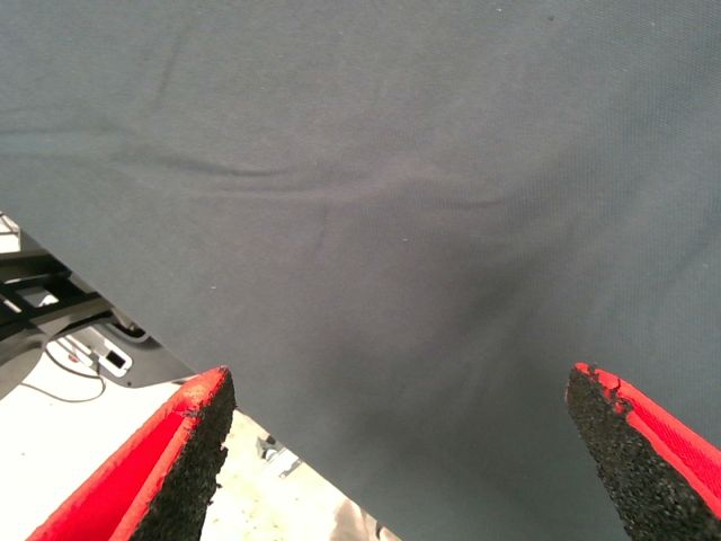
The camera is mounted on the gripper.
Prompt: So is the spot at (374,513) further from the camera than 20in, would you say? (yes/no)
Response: No.

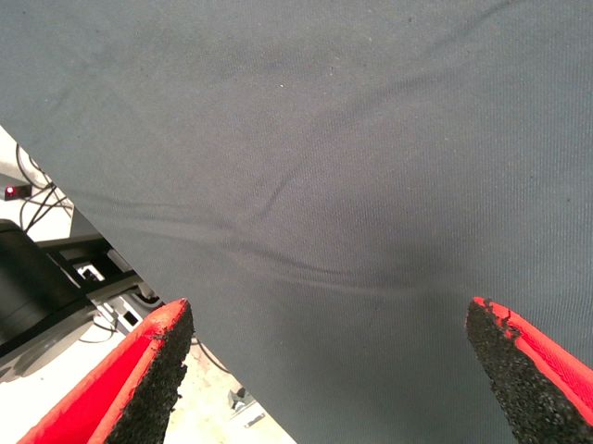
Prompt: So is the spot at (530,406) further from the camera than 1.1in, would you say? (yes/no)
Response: Yes.

